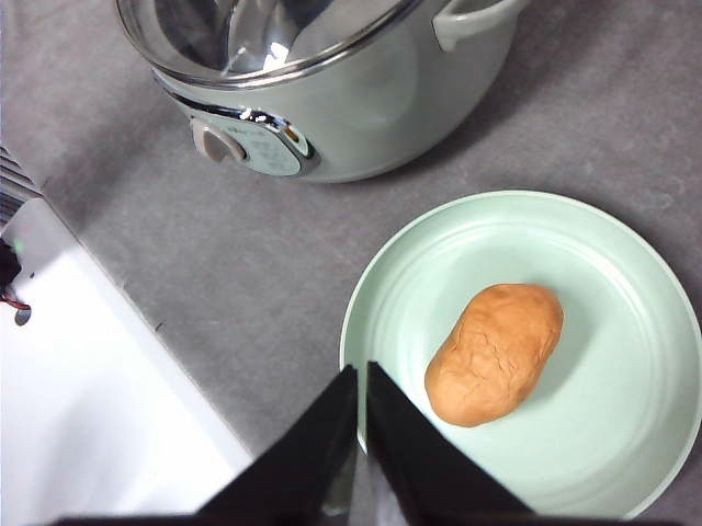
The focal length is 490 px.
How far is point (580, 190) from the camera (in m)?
0.323
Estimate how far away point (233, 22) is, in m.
0.396
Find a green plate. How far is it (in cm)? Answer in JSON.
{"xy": [600, 438], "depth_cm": 27.7}
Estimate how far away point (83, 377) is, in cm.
41.1
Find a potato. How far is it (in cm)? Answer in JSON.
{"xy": [486, 367], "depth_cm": 25.7}
